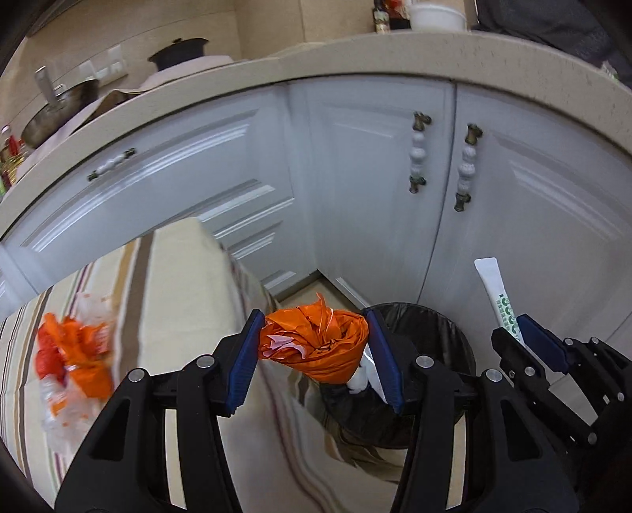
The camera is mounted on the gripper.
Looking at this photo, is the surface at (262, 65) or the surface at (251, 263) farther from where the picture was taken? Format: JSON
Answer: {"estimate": "surface at (251, 263)"}
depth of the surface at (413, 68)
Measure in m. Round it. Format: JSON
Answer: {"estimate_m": 0.21}
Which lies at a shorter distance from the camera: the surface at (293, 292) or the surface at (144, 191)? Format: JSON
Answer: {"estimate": "surface at (144, 191)"}
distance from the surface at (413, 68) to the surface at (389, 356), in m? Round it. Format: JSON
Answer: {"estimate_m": 0.31}
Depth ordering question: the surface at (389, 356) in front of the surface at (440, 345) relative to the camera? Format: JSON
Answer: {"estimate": true}
